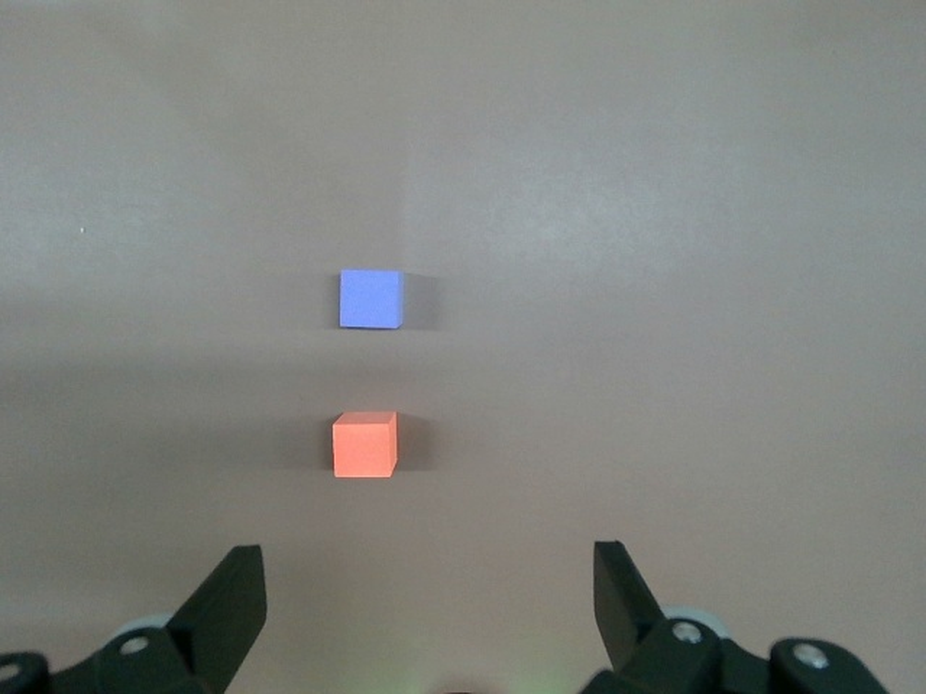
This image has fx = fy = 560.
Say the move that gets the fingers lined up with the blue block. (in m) 0.09 to the left and 0.07 up
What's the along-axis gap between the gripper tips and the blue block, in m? 0.44
